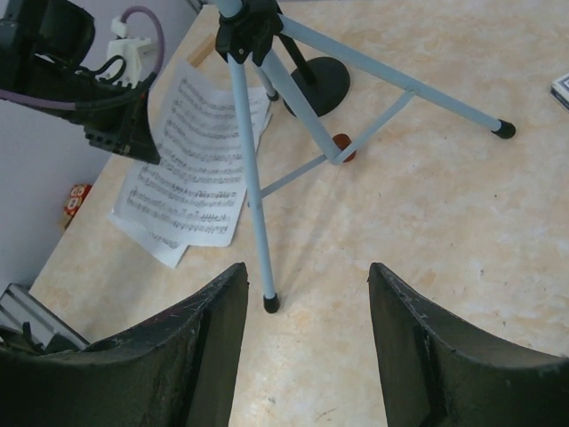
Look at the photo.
how far away is point (474,117) from the camera in this shot
=> 0.410 m
Measure how far point (350,285) and point (474,117) are from each other.
=> 0.239 m
Give me the direct distance from point (36,308) to point (413,166).
=> 0.696 m
What is the distance between the camera and point (238,20)?
=> 0.311 m
Could you estimate how far point (350,285) is from the camera?
=> 0.462 m
Need the farther of point (488,86) and point (36,308) from the camera.
=> Point (36,308)
